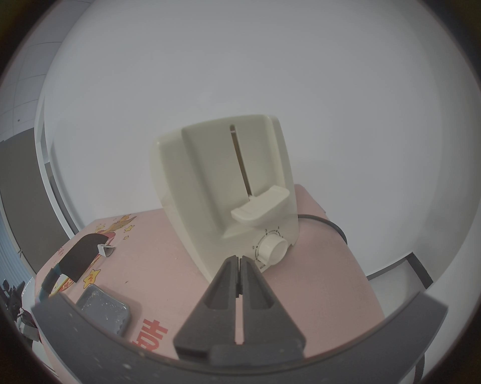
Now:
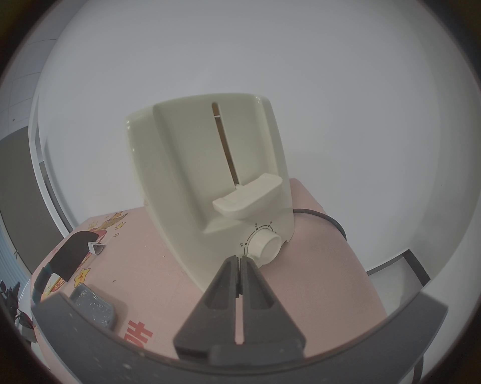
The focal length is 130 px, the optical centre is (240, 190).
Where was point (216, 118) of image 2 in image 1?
[233, 138]
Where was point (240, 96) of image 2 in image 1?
[253, 117]
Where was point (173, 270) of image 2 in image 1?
[186, 271]
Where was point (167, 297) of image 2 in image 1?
[182, 296]
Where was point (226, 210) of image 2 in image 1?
[243, 219]
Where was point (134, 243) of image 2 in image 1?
[145, 246]
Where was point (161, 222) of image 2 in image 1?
[188, 228]
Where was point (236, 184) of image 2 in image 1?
[249, 195]
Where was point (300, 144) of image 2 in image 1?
[305, 152]
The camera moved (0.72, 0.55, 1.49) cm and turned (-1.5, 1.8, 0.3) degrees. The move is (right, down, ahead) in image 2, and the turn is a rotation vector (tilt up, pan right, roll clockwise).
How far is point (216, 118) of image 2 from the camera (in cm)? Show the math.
Match in image 1: (233, 138)
Lens distortion: too large to triangulate
Depth by eye ≈ 7.7 cm
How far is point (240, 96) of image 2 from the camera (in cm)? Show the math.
Match in image 1: (253, 117)
Lens distortion: too large to triangulate
Depth by eye ≈ 8.2 cm
